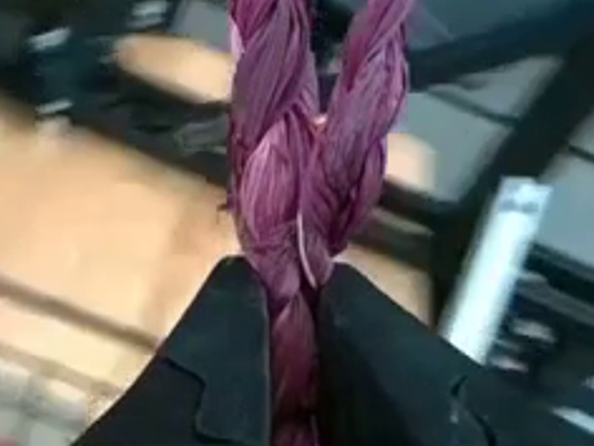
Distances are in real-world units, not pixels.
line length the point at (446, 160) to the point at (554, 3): 0.242 metres
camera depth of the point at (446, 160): 0.738 metres
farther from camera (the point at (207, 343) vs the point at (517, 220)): The point at (517, 220)
